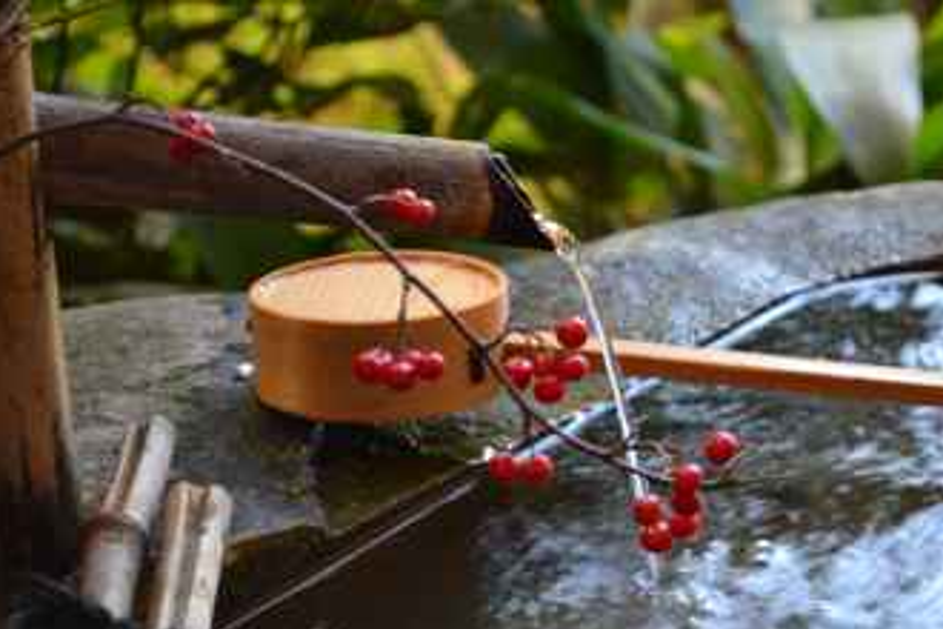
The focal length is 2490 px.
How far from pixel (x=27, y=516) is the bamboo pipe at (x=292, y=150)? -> 16.3 centimetres
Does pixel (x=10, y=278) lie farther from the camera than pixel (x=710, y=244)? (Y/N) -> N
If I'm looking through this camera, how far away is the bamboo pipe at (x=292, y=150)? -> 89.8 centimetres
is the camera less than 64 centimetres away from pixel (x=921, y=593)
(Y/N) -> N
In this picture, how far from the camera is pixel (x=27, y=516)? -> 85.3 centimetres
